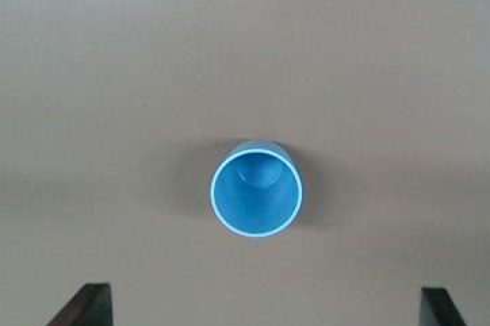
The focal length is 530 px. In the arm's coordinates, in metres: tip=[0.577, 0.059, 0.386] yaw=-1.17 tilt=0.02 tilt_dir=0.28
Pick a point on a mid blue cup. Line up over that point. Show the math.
Mid blue cup: at (257, 181)
Spot straight below the gripper: (290, 130)
Error right in the picture ≈ -0.035 m
Error up in the picture ≈ -0.054 m
Picture right, in the arm's axes = (cos(yaw), sin(yaw)) = (cos(-1.17), sin(-1.17)) = (0.390, -0.921)
Picture up, in the arm's axes = (-sin(yaw), cos(yaw)) = (0.921, 0.390)
Move = error right × picture right + error up × picture up = -0.035 × (0.390, -0.921) + (-0.054) × (0.921, 0.390) = (-0.063, 0.011) m
Target = tip + move = (0.577, 0.059) + (-0.063, 0.011) = (0.514, 0.070) m
Length of the move = √((-0.063)² + 0.011²) = 0.064 m
Lined up before the move (within 0.02 m)? 0.064 ≥ 0.02, so no
